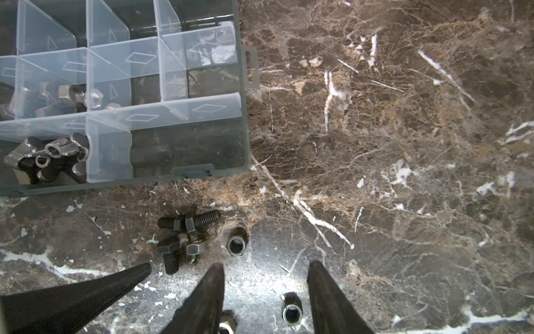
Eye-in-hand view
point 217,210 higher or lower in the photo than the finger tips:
Higher.
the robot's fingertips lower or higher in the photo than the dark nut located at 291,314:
Higher.
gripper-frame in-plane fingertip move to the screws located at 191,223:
8 centimetres left / 5 centimetres down.
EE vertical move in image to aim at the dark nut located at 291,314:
Down.
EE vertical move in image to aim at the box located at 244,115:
Up.
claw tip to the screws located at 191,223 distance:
13 centimetres.
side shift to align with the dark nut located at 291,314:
3 centimetres right.
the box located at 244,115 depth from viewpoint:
18 centimetres.
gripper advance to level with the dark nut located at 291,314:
5 centimetres.
